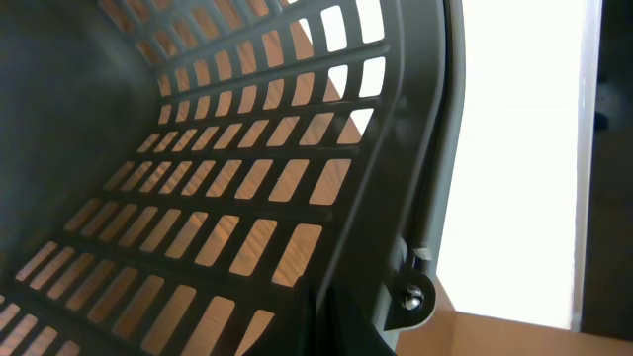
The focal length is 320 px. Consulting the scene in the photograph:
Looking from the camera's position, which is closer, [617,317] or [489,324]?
[617,317]

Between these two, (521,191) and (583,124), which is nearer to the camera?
(583,124)

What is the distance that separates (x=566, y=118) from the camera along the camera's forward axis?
492mm

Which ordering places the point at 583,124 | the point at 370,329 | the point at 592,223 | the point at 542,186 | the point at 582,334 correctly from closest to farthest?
the point at 370,329 < the point at 583,124 < the point at 542,186 < the point at 592,223 < the point at 582,334

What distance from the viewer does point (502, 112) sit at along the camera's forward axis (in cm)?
51.9

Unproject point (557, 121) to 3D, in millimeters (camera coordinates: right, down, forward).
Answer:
(375, -91, 500)

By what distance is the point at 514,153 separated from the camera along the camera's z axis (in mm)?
573

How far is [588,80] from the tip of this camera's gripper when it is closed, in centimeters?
54.1

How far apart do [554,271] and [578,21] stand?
0.67 metres

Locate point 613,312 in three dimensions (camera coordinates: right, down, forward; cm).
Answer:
(86.3, 39.3, 93.3)

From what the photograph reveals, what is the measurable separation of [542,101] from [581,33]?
0.10 metres

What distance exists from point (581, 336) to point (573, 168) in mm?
801

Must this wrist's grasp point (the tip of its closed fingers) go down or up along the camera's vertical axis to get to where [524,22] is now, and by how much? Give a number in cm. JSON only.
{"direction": "up", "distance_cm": 23.6}

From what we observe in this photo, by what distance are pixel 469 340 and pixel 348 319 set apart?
1358mm

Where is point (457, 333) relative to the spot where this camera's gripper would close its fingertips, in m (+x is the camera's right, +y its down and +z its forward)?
(0.525, 0.553, 1.111)

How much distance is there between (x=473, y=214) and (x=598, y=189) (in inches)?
9.24

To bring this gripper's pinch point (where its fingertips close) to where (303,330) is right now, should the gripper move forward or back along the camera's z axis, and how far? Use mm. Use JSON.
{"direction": "back", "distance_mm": 31}

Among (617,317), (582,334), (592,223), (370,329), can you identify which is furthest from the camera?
(582,334)

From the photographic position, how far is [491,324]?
1.17m

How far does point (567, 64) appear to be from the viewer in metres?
0.43

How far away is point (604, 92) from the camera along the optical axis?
0.48 metres

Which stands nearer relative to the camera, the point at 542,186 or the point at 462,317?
the point at 542,186

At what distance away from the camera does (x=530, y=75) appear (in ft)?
1.51

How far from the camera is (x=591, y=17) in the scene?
15.27 inches

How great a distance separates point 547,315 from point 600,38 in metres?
0.95

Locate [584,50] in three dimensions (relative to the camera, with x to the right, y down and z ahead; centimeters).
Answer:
(34.9, -16.9, 41.9)

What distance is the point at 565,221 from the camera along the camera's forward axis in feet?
2.18
